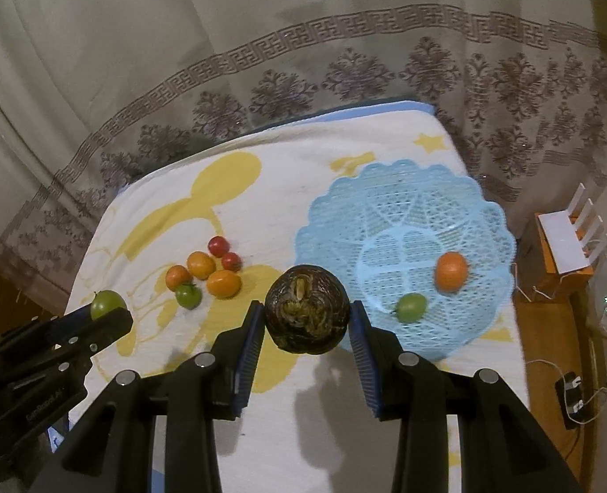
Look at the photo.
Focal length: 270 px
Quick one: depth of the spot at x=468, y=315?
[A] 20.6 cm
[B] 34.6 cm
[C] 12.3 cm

[A]

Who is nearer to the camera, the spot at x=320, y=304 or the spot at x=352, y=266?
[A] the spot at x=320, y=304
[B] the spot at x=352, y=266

[A]

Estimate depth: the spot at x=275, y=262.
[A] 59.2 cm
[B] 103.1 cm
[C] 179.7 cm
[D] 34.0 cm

[D]

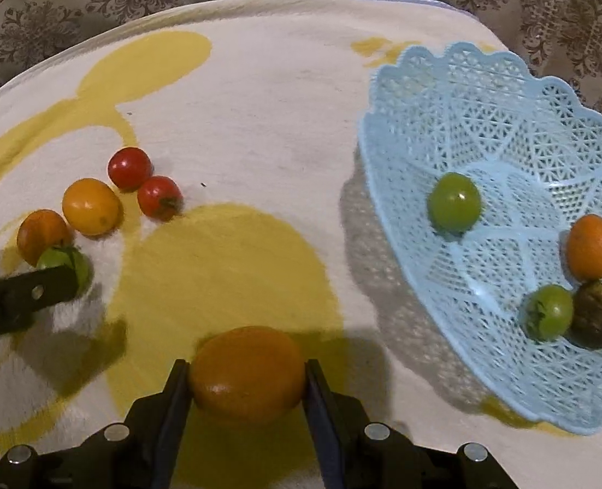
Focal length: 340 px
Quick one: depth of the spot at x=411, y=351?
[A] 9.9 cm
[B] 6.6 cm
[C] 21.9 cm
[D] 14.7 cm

[D]

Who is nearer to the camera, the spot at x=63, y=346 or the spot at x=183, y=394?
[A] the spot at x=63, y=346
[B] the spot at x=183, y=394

[B]

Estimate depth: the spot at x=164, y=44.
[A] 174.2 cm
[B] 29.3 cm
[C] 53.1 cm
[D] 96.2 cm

[B]

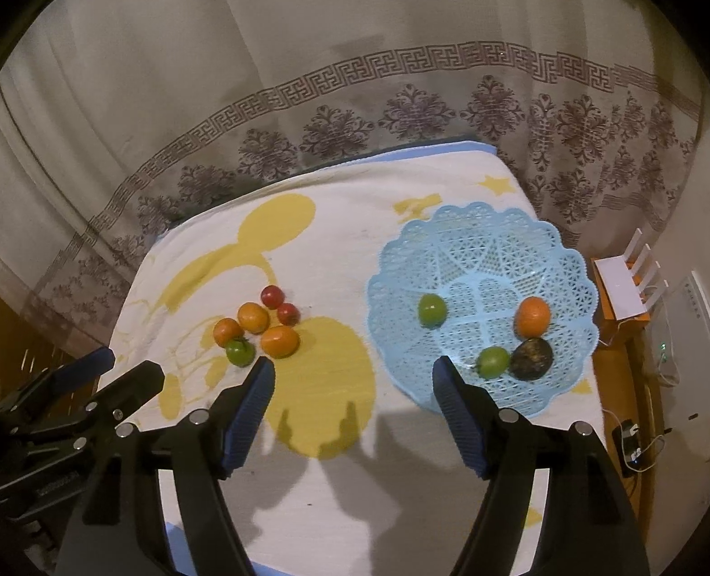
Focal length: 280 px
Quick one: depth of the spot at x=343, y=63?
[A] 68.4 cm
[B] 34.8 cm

[B]

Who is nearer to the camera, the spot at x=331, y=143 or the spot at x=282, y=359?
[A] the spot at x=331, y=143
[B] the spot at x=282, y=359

[B]

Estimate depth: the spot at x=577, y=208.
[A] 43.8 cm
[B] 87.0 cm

[A]

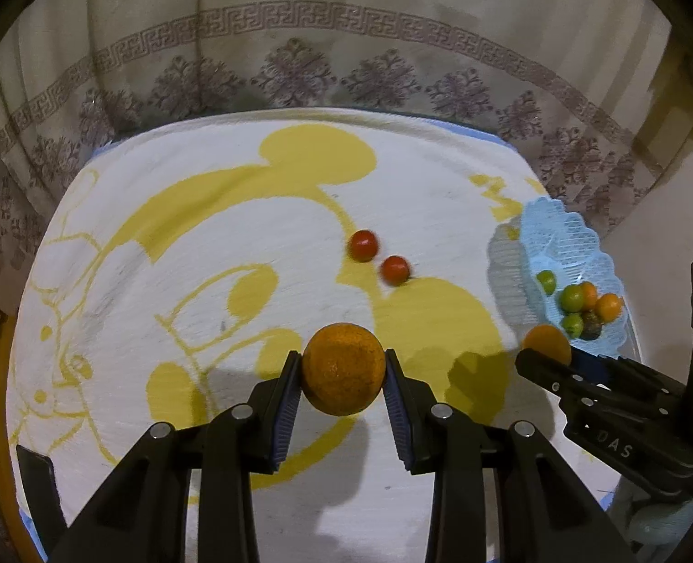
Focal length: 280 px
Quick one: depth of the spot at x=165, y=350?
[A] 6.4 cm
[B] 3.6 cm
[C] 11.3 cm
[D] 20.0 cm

[D]

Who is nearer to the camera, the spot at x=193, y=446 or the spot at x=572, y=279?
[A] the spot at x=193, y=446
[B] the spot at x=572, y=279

[A]

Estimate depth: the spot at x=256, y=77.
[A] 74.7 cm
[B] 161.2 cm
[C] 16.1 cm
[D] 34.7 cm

[D]

